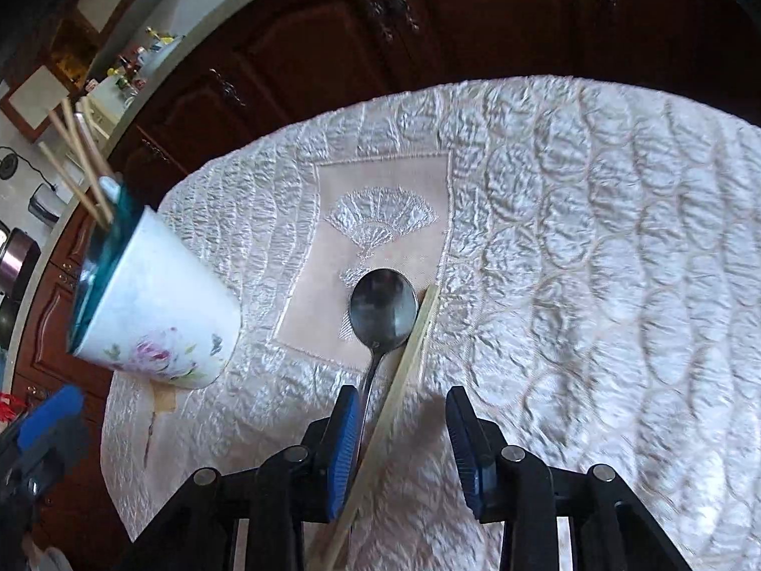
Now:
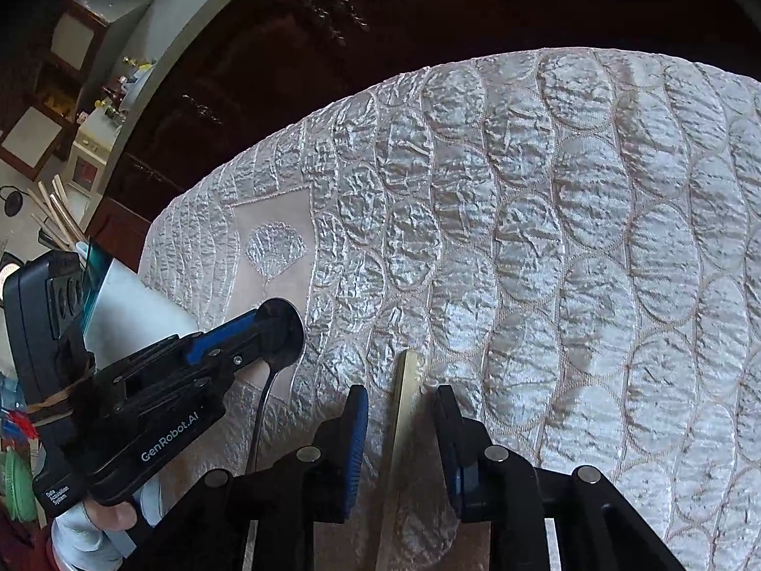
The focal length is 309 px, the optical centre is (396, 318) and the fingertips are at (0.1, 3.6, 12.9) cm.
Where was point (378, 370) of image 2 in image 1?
[548, 342]
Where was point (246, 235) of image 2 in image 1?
[334, 198]
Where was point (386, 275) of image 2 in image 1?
[541, 252]
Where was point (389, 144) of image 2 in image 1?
[550, 133]
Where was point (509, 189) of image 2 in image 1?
[649, 195]
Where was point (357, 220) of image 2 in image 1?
[507, 195]
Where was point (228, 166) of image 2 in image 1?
[313, 123]
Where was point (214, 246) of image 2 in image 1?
[275, 210]
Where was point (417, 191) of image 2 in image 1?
[573, 180]
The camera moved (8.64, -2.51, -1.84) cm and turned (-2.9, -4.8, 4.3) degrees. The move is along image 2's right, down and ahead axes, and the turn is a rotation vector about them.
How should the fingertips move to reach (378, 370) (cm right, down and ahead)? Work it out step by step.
In image 1: (548, 342)
Lens distortion: small
Without the rotation = (548, 342) rotated by (2.9, 4.8, -4.3) degrees = (582, 314)
Disparity in x = 582 − 378 = 204 px
Pixels from centre = 582 − 396 = 186 px
Depth = (focal length × move right − pixels from centre × move ahead) / disparity = (309 × 8.64 − 186 × (-1.84)) / 204 = (2669.76 − (-342.24)) / 204 = 3012 / 204 = 14.8 cm
Right of the camera = (x − centre x) × depth / focal length = (378 − 396) × 14.8 / 309 = -0.9 cm
Down from the camera = (y − centre y) × depth / focal length = (370 − 318) × 14.8 / 309 = 2.5 cm
From the fingertips = (right, down, depth) − fingertips = (-0.9, 2.5, 14.8) − (0.1, 3.6, 12.9) = (-1.0, -1.1, 1.9) cm
Would the fingertips close on that exact spot? no
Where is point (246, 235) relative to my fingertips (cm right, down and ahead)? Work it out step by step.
In image 1: (334, 198)
Lens distortion: too large to triangulate
Depth by eye ≈ 21.9 cm
Right of the camera ≈ -12.0 cm
Down from the camera ≈ -6.6 cm
From the fingertips = (right, down, depth) − fingertips = (-12.0, -6.6, 21.9) − (0.1, 3.6, 12.9) = (-12.1, -10.2, 9.0) cm
Would the fingertips close on that exact spot? no
